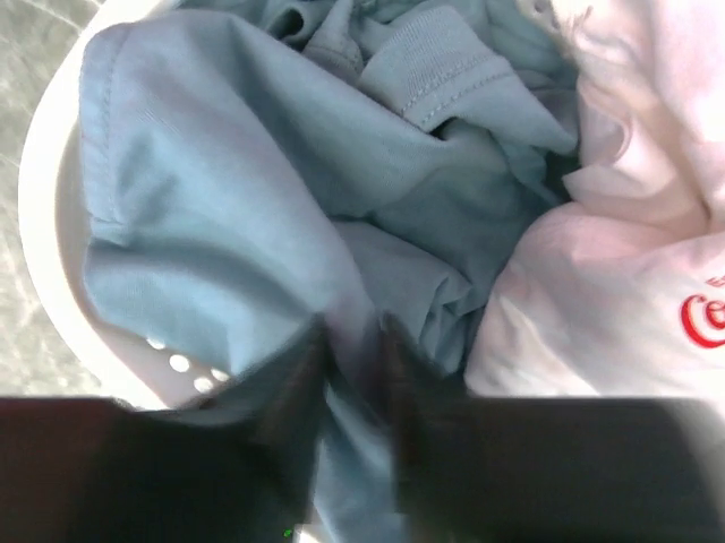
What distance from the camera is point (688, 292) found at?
0.11 meters

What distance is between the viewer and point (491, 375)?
187mm

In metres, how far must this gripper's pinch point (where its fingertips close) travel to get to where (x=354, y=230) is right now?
0.04

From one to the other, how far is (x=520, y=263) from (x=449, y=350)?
0.169 feet

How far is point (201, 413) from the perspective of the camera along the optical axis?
69 mm

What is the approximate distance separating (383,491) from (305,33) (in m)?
0.16

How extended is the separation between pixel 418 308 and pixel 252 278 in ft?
0.23

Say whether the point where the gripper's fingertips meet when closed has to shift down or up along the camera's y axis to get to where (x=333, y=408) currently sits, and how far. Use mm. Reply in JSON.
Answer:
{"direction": "down", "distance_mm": 22}

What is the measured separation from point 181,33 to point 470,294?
14.0 centimetres

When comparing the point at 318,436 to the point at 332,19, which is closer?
the point at 318,436

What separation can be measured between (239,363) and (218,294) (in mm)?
23

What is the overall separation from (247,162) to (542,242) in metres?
0.10

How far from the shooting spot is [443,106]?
0.424 ft

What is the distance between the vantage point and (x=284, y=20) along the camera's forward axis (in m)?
0.16

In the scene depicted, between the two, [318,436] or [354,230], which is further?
[354,230]

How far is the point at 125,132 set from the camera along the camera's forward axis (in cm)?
11.4

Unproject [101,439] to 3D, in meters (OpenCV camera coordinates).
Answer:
(-0.021, 0.013, 0.034)

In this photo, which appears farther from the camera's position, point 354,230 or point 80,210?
point 354,230

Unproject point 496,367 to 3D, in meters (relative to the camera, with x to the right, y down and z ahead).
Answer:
(0.052, 0.040, 0.185)

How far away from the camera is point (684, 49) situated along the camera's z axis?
116 mm

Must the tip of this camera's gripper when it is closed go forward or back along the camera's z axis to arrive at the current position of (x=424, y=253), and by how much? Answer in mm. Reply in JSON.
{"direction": "forward", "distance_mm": 32}

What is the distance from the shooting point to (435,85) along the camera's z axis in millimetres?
130

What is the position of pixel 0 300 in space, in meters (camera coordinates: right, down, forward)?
(-0.188, 0.016, 0.224)

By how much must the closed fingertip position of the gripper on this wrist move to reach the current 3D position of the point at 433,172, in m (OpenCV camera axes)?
(0.026, -0.052, 0.004)

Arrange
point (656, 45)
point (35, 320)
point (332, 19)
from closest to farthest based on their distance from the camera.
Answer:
point (656, 45) < point (332, 19) < point (35, 320)

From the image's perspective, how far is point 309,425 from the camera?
0.360 ft

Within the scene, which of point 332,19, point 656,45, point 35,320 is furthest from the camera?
point 35,320
